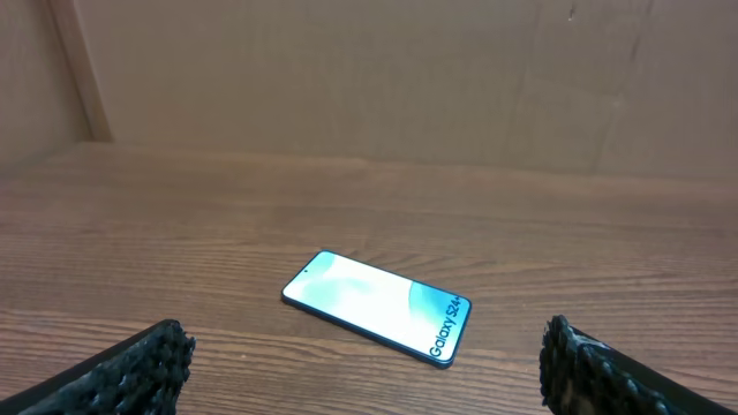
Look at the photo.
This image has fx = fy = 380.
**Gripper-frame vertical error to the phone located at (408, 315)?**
0.146 m down

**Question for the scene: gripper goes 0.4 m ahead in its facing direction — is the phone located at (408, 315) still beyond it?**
nope

